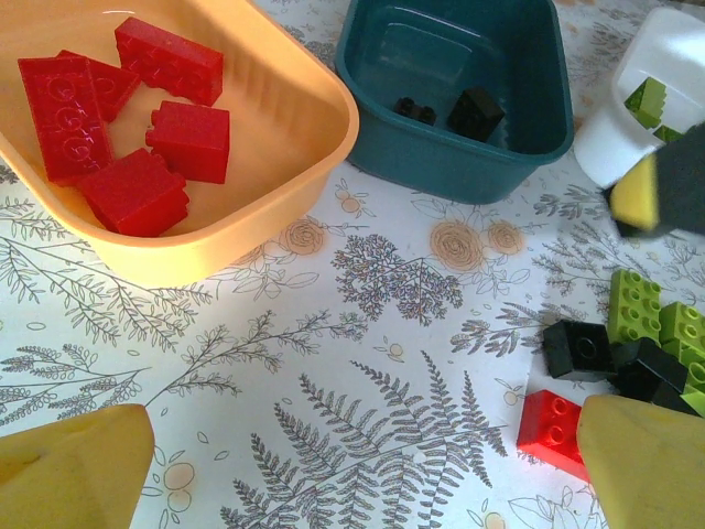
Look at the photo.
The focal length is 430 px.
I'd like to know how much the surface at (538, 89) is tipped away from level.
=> 86°
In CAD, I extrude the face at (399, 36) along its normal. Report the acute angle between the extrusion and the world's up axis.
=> 1°
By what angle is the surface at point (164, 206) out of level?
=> 88°
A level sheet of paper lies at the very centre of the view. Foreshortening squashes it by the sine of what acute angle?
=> 58°
